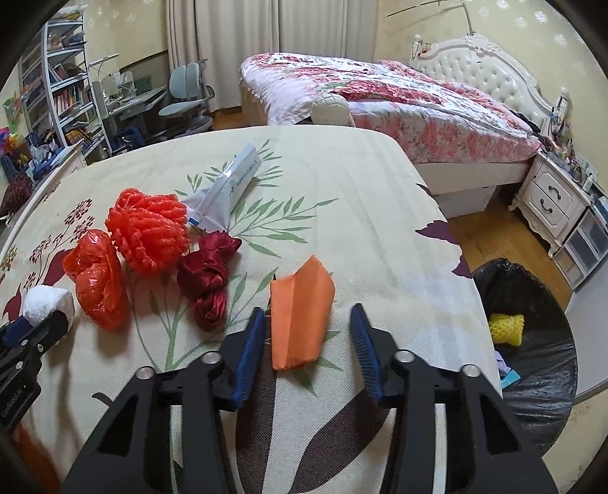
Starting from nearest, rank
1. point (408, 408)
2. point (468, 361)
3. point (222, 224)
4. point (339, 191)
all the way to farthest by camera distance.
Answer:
1. point (408, 408)
2. point (468, 361)
3. point (222, 224)
4. point (339, 191)

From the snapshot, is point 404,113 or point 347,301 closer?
point 347,301

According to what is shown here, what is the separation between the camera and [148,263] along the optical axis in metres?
0.108

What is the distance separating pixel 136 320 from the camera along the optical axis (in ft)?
0.384

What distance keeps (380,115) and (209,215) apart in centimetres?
56.9

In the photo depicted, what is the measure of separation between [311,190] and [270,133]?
150 mm

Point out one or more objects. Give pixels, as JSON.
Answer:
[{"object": "bin", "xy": [532, 342]}]

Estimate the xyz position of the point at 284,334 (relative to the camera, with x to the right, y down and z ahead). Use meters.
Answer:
(-0.011, 0.038, 0.109)

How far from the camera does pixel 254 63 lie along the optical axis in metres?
1.222

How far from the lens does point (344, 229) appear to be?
171 millimetres

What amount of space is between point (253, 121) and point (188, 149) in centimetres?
167.3

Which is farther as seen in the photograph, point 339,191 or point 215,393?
point 339,191

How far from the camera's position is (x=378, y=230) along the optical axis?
17.1 centimetres

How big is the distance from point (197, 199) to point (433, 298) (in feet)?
0.588

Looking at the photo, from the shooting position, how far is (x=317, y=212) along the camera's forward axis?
18.1 centimetres

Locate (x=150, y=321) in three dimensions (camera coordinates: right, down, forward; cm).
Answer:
(-9.8, 4.1, 11.8)

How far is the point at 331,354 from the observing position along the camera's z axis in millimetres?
114

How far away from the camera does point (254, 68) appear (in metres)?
1.100
